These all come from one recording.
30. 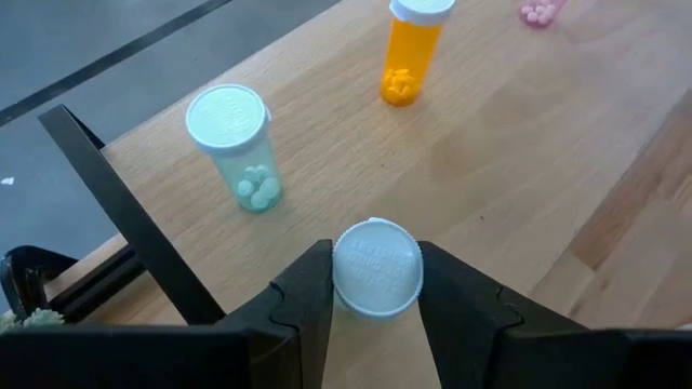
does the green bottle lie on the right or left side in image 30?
left
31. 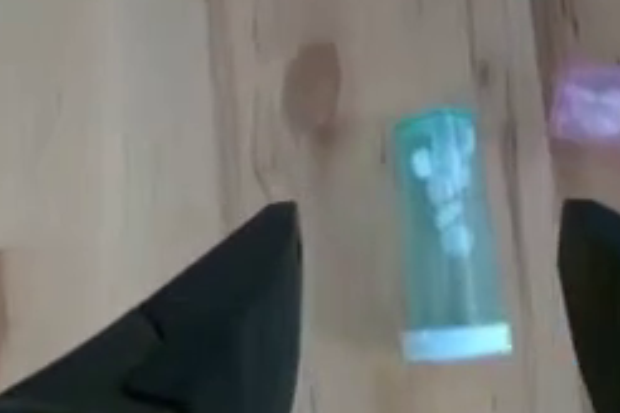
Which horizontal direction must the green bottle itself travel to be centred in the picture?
left
